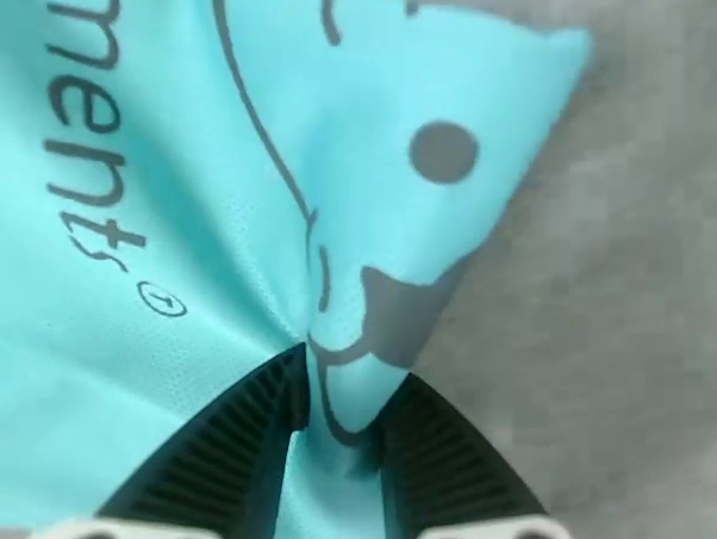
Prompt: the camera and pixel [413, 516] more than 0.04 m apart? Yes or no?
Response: yes

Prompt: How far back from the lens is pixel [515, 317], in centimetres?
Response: approximately 16.0 cm

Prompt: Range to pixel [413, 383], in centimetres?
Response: approximately 11.8 cm

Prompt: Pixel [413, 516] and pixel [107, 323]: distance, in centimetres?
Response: approximately 10.2 cm

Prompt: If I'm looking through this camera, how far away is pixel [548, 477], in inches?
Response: approximately 7.0 in

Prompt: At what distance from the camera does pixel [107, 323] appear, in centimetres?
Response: approximately 14.6 cm

